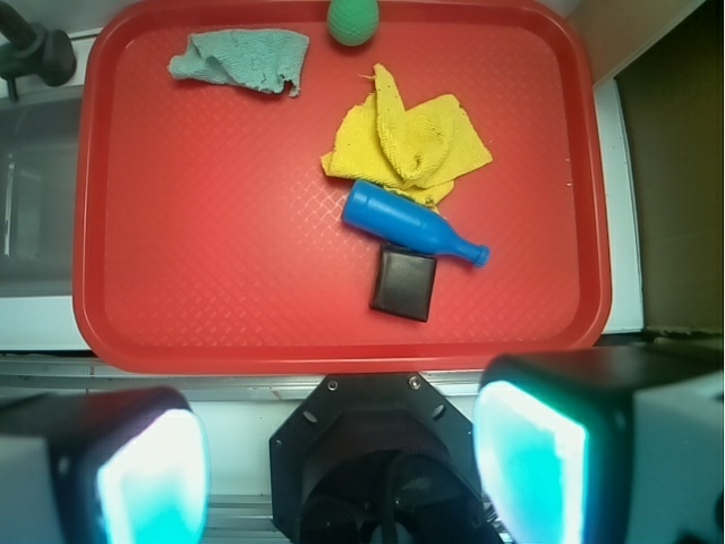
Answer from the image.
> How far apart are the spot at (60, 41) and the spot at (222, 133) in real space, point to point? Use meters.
Looks like 0.164m.
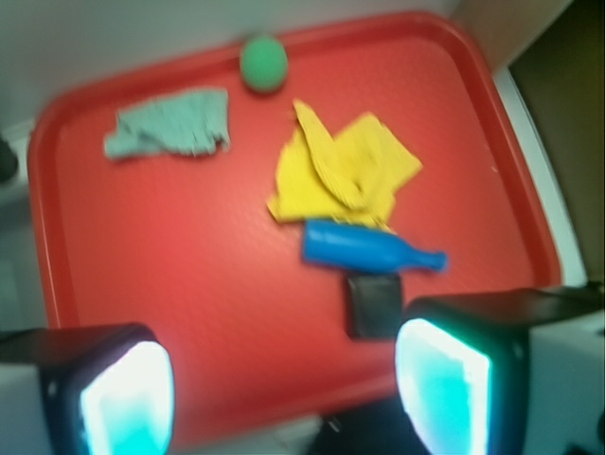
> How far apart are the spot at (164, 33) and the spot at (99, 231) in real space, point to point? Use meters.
Looks like 0.167m.
